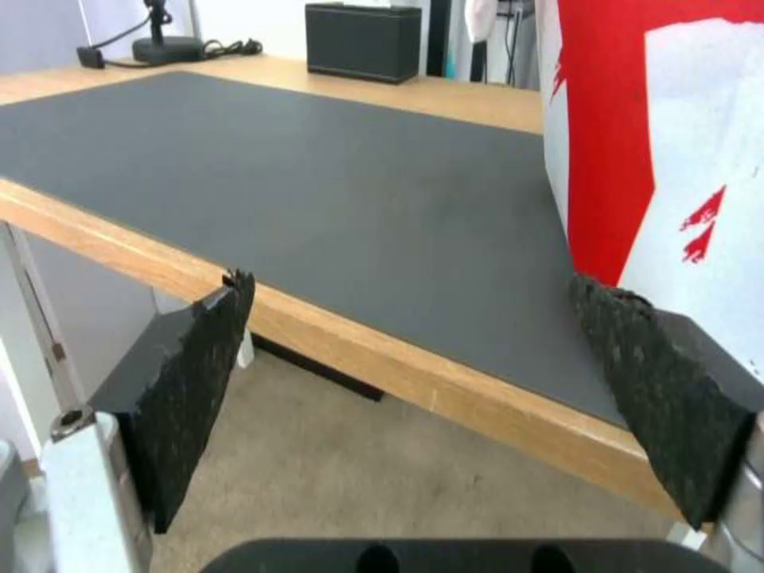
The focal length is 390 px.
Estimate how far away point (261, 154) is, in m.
0.469
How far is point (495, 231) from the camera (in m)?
0.357
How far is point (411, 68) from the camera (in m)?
0.790
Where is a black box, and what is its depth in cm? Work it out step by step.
Pixel: (362, 42)
Edges: (307, 40), (419, 46)
Apparent size = √((419 − 307)² + (46 − 40)²) = 112 px
Real size ≈ 22.7 cm
Distance from the camera = focal length × real size ÷ apparent size = 390 × 22.7 ÷ 112 = 79.0 cm
